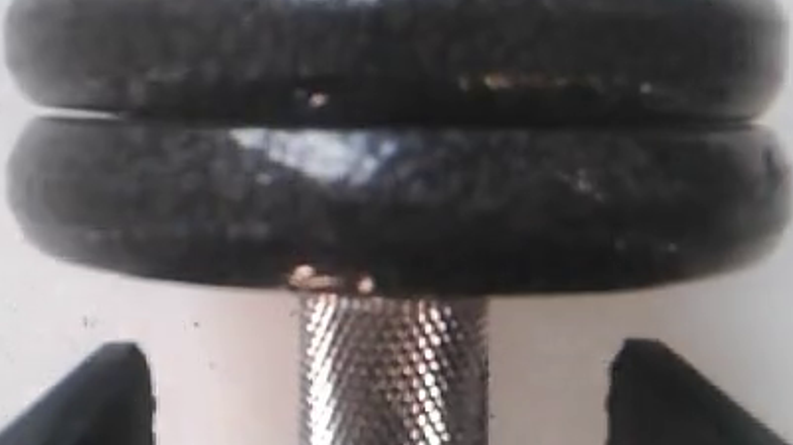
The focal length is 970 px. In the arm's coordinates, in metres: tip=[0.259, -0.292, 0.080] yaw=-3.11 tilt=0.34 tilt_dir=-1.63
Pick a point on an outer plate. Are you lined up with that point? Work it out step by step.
Outer plate: pixel (339, 38)
Where the gripper would land: (381, 411)
Offset right in the picture ~ -0.006 m
Offset up in the picture ~ 0.042 m
Picture right, in the arm's axes = (cos(yaw), sin(yaw)) = (cos(-3.11), sin(-3.11)) = (-1.000, -0.032)
Picture up, in the arm's axes = (-sin(yaw), cos(yaw)) = (0.032, -1.000)
Move = offset right * picture right + offset up * picture up = -0.006 * (-1.000, -0.032) + 0.042 * (0.032, -1.000) = (0.007, -0.042) m
Goal = tip + move = (0.259, -0.292) + (0.007, -0.042) = (0.266, -0.334) m
Distance to move = sqrt(0.007**2 + (-0.042)**2) = 0.043 m
Lined up (within 0.02 m)? 0.043 >= 0.02, so no
